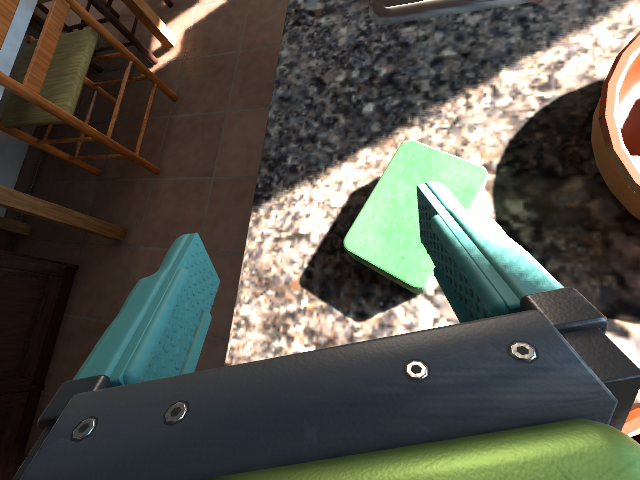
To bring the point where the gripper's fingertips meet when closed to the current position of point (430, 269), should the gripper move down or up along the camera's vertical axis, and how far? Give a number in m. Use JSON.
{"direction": "down", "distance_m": 0.021}

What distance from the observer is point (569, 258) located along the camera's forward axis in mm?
228

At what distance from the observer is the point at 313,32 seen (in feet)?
1.134

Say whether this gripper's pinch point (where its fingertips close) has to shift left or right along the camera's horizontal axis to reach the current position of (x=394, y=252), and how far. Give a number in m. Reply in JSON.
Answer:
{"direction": "right", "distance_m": 0.054}

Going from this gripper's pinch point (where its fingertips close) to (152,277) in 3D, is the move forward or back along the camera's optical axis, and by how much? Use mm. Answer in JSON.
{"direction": "back", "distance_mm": 31}

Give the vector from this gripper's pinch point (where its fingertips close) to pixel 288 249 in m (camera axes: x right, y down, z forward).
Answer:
(-0.023, 0.010, 0.139)

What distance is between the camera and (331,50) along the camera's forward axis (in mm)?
333

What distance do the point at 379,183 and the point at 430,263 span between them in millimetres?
68

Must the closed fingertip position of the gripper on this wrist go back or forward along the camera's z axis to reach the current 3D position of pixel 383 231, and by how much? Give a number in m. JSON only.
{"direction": "forward", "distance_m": 0.084}

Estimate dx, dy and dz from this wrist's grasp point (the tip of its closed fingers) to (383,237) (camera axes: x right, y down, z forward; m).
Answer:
(0.047, 0.000, 0.083)

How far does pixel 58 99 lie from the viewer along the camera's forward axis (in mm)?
1282

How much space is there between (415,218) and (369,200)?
0.115 ft

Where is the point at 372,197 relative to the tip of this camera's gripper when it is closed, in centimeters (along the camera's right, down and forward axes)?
(4.1, -2.9, 9.3)

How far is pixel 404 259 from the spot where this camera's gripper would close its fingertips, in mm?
97

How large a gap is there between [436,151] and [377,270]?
93 mm

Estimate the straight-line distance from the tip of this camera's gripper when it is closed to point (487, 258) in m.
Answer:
0.078

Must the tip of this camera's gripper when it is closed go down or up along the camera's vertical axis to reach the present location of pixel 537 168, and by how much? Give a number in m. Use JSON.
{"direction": "up", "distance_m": 0.050}

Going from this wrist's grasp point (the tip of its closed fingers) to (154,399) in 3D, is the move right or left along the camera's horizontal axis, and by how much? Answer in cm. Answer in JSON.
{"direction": "left", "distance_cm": 2.8}

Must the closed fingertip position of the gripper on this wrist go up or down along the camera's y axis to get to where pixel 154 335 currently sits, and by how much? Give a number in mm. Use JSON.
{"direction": "down", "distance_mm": 29}

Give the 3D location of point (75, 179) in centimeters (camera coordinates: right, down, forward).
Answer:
(-129.3, -32.0, 181.8)
